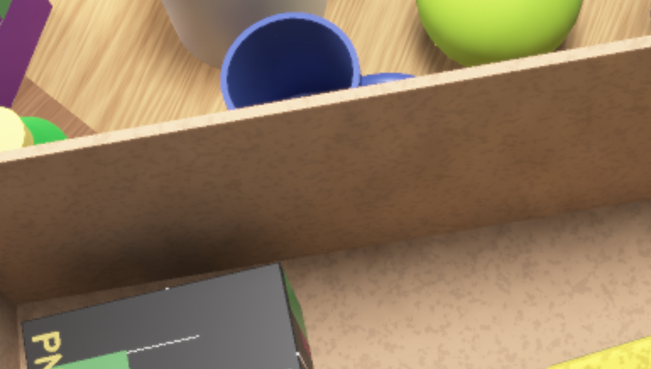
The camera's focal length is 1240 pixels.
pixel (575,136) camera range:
53.4 centimeters.
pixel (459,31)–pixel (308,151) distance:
13.5 centimeters.
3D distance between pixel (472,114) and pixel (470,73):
3.2 centimeters.
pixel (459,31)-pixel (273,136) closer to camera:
Pixel (273,136).
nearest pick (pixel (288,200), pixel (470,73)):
Pixel (470,73).
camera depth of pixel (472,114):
49.9 centimeters.
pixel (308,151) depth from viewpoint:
51.0 centimeters.
